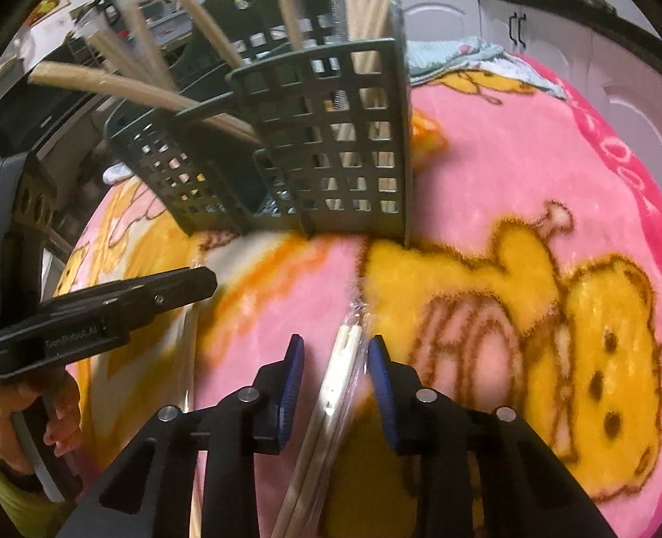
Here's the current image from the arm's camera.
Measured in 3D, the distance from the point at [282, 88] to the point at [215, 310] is 12.6cm.
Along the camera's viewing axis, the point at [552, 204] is 12.9cm out.
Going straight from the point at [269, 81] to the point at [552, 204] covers 17.6cm.
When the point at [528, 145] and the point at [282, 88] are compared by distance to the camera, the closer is the point at [282, 88].
